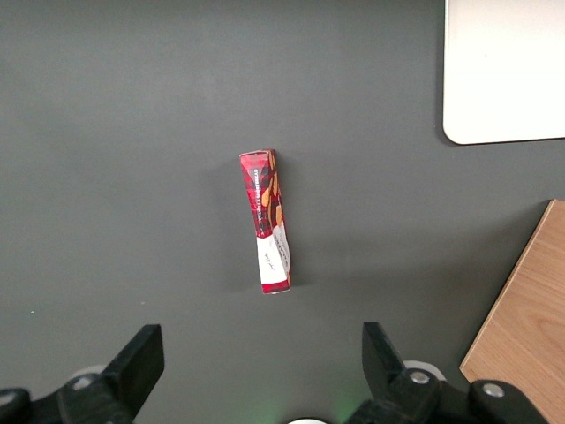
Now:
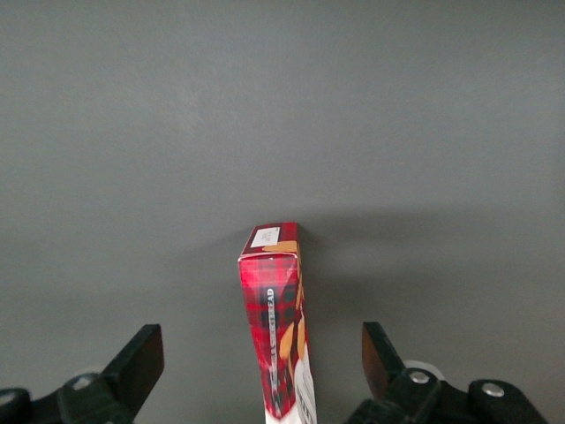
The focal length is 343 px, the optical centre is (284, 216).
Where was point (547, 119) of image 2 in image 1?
[415, 82]
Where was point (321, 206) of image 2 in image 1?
[287, 138]
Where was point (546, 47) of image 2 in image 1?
[410, 40]
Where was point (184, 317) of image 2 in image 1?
[210, 209]
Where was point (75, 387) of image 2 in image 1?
on the gripper
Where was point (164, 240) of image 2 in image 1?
[198, 162]
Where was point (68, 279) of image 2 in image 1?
[143, 188]
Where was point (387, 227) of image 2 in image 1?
[326, 149]
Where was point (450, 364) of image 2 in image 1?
[371, 234]
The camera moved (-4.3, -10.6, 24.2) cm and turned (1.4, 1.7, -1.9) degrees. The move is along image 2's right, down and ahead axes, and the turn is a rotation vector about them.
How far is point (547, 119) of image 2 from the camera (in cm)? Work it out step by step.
In image 1: (415, 82)
Lens distortion: small
Without the rotation = (415, 82) rotated by (-1.4, -1.7, 1.9) degrees = (406, 97)
Disparity in x = 406 - 547 = -141 px
Pixels from centre = 406 - 284 = 122 px
Depth = (focal length · move right - pixels from centre · move ahead) / disparity = (343 · (-4.3) - 122 · 24.2) / (-141) = (-1474.9 - 2952.4) / (-141) = -4427.3 / (-141) = 31.4 cm
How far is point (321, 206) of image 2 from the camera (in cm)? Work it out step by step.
In image 1: (287, 138)
Lens distortion: small
Without the rotation = (287, 138) rotated by (-1.4, -1.7, 1.9) degrees = (279, 147)
Disparity in y = 147 - 206 = -59 px
Pixels from centre = 147 - 216 = -69 px
Depth = (focal length · move down - pixels from centre · move ahead) / disparity = (343 · (-10.6) - (-69) · 24.2) / (-59) = (-3635.8 - (-1669.8)) / (-59) = -1966 / (-59) = 33.3 cm
